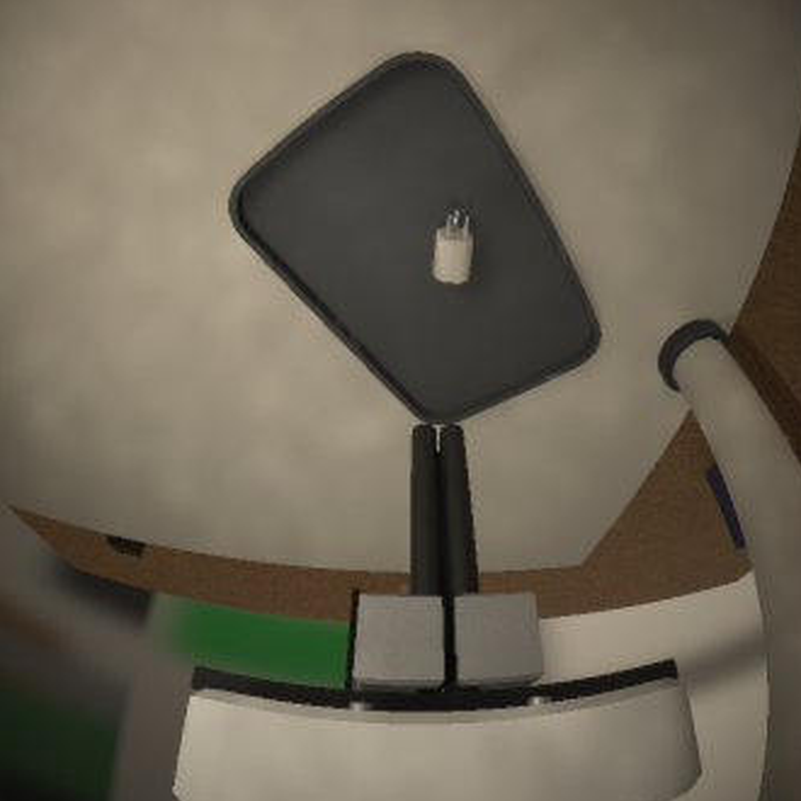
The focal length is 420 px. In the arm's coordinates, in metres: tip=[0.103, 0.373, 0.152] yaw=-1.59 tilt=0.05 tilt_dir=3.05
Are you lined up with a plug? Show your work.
Plug: pixel (452, 251)
Spot straight below the gripper: (424, 210)
Gap right in the image ≈ 0.020 m
Gap up in the image ≈ -0.020 m
Image right, in the arm's axes = (cos(yaw), sin(yaw)) = (cos(-1.59), sin(-1.59)) = (-0.019, -1.000)
Image up, in the arm's axes = (-sin(yaw), cos(yaw)) = (1.000, -0.019)
Move = gap right × image right + gap up × image up = 0.020 × (-0.019, -1.000) + (-0.020) × (1.000, -0.019) = (-0.020, -0.020) m
Target = tip + move = (0.103, 0.373) + (-0.020, -0.020) = (0.083, 0.353) m
Length of the move = √((-0.020)² + (-0.020)²) = 0.028 m
Lined up (within 0.02 m)? 0.028 ≥ 0.02, so no
